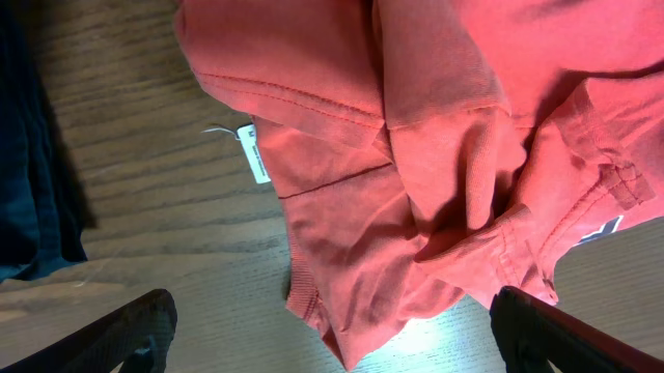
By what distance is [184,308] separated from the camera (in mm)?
208

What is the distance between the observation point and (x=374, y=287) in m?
0.186

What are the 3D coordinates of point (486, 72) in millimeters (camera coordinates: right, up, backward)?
(60, 46, -134)

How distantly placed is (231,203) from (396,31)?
4.86 inches

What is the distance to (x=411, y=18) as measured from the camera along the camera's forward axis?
0.131m

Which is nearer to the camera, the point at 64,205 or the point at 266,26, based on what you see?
the point at 266,26

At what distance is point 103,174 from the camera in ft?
0.586

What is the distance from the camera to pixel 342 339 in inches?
7.44

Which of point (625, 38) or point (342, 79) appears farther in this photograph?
point (625, 38)

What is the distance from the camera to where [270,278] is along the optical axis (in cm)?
20.7

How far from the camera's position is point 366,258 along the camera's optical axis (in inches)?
7.13

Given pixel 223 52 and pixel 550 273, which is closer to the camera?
pixel 223 52

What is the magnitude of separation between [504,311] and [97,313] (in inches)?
8.96

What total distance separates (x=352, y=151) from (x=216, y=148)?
0.238 feet

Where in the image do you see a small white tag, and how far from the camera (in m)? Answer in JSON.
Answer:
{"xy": [251, 151], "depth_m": 0.181}

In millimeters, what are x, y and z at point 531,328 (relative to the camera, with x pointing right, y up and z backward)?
(46, -33, -77)

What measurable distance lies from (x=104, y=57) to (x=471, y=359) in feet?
0.965

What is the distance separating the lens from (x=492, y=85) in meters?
0.133
